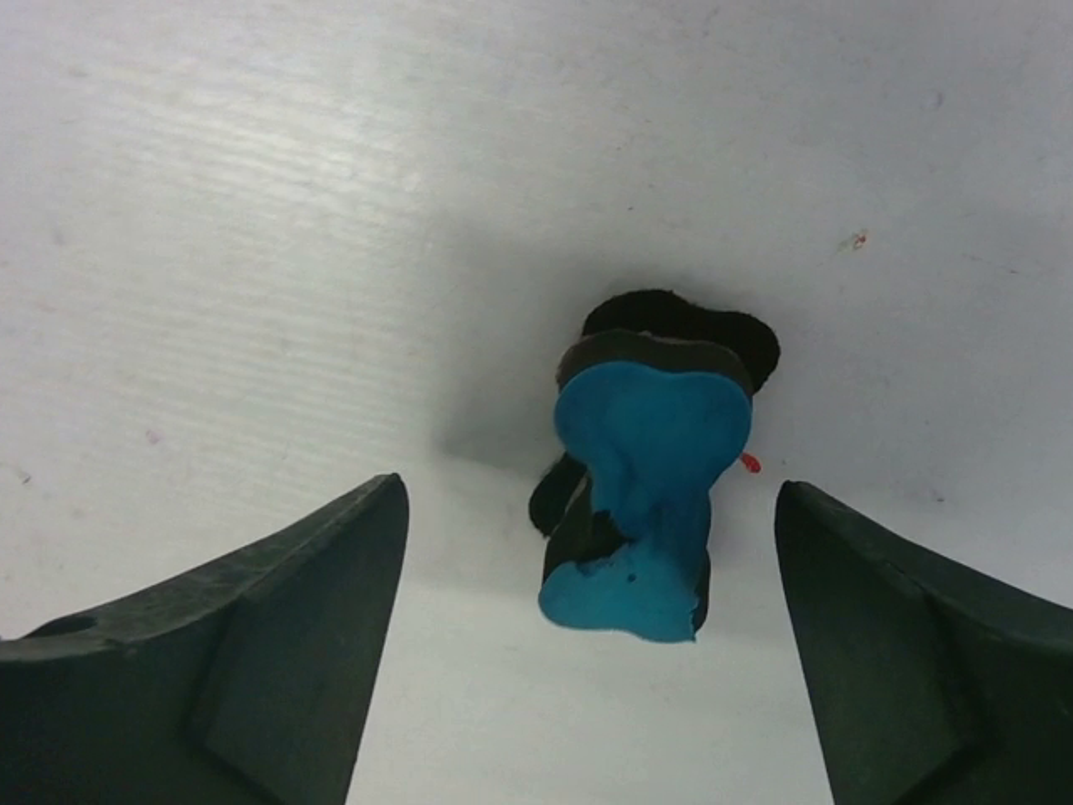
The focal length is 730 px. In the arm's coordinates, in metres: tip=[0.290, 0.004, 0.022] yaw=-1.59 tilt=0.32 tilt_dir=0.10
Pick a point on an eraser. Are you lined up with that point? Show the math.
Eraser: pixel (642, 487)
Going straight down, the gripper lands at: (588, 490)
Gap right in the picture ≈ 0.010 m
Gap up in the picture ≈ 0.007 m
Picture right, in the arm's axes = (cos(yaw), sin(yaw)) = (cos(-1.59), sin(-1.59)) = (-0.019, -1.000)
Picture up, in the arm's axes = (-sin(yaw), cos(yaw)) = (1.000, -0.019)
Move = gap right · picture right + gap up · picture up = 0.010 · (-0.019, -1.000) + 0.007 · (1.000, -0.019) = (0.007, -0.010) m
New position = tip + move = (0.290, 0.004) + (0.007, -0.010) = (0.297, -0.006) m
Length of the move = √(0.007² + (-0.010)²) = 0.012 m
Lined up (within 0.02 m)? 0.012 < 0.02, so yes
